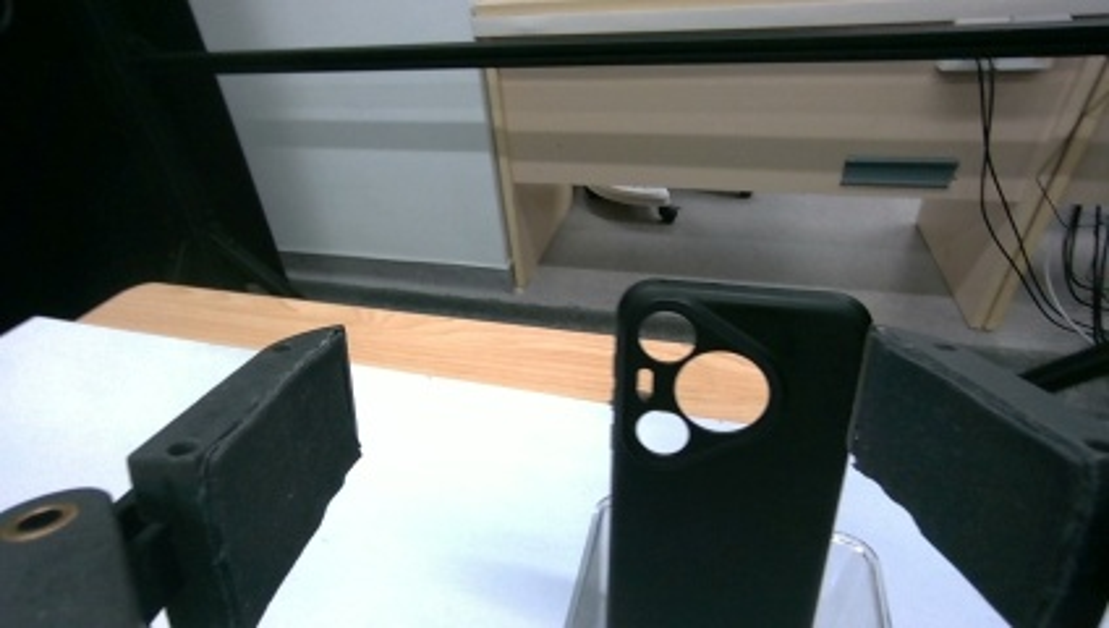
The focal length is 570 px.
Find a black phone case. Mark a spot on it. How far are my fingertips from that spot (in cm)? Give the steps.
Where the fingertips would meet: at (597, 346), depth ~ 11.2 cm
Black phone case: at (723, 503), depth ~ 19.4 cm
Ahead = object depth - fingertip depth = 19.4 - 11.2 = 8.2 cm
Right of the fingertips ~ 5.0 cm
Down from the fingertips ~ 5.9 cm
Total distance = sqrt(ahead**2 + right**2 + down**2) = sqrt(8.2**2 + 5.0**2 + 5.9**2) = 11.3 cm
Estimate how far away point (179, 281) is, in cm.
147.8
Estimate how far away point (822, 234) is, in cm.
178.4
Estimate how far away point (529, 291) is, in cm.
164.8
